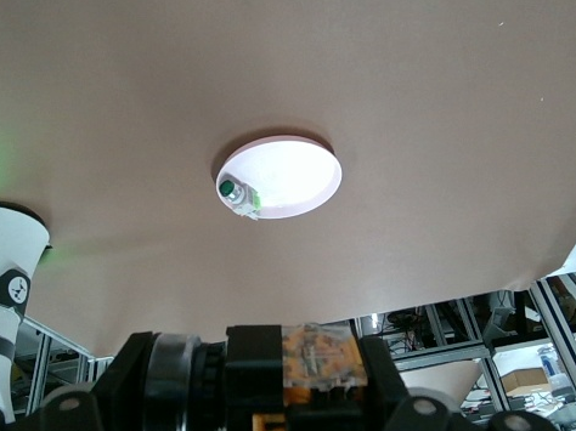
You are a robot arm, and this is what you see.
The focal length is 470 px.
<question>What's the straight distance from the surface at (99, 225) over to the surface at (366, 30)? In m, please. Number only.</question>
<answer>0.504</answer>
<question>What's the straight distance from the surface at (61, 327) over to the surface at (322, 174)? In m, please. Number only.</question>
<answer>0.735</answer>
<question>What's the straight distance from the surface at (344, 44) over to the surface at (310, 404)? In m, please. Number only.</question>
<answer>0.461</answer>
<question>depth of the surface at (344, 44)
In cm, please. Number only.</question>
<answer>51.5</answer>
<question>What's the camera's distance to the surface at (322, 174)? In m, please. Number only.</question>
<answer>0.694</answer>
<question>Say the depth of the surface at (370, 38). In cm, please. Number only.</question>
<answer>51.2</answer>
